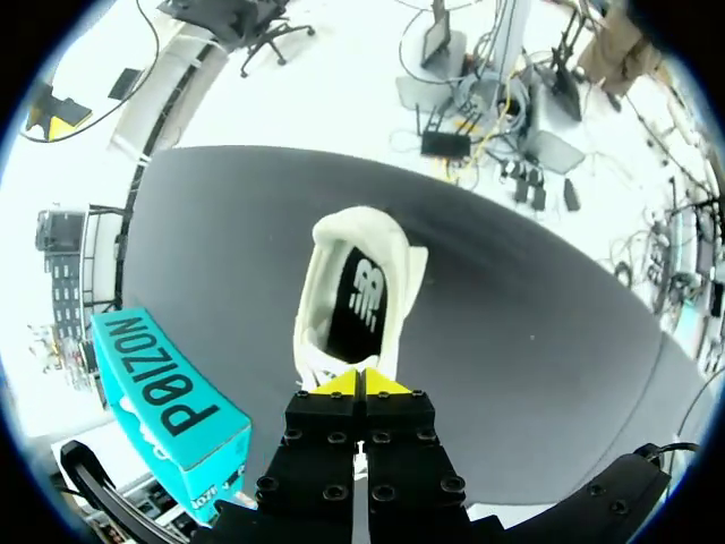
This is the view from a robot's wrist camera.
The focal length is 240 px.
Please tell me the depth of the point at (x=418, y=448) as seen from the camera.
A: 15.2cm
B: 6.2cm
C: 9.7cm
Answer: B
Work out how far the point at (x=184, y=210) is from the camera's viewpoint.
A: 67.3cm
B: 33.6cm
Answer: B
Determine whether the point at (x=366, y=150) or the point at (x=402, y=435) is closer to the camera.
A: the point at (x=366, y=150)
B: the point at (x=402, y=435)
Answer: B
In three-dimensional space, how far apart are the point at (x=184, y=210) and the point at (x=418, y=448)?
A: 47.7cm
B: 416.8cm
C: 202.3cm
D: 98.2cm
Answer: A
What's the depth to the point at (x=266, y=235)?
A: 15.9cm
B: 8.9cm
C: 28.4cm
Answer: C
